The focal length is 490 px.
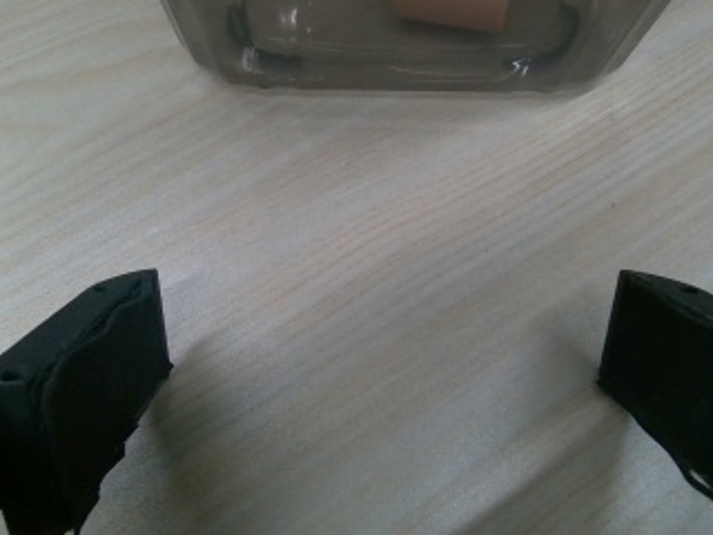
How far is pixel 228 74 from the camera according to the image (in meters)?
0.14

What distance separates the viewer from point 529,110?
13.5cm

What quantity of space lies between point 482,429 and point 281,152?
83 millimetres

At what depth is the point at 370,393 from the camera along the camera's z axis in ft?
0.33

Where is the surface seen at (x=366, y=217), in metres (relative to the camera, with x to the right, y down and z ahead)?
(0.002, -0.012, 0.119)

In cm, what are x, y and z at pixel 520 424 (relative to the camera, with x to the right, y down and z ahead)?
(3.3, 3.2, 9.8)

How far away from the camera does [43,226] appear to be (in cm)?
11.8

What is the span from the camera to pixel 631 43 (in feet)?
0.48

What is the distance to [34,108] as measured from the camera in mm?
135

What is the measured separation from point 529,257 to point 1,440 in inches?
4.11

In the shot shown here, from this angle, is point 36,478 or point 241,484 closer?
point 36,478

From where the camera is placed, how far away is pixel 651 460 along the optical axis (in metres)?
0.10

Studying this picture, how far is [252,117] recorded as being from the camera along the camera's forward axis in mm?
134

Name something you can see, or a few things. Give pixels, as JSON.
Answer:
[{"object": "clear plastic bin", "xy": [415, 61]}]

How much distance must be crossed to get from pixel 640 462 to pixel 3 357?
11.0cm

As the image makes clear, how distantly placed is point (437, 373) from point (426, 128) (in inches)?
2.63

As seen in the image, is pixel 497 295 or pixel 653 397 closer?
pixel 653 397
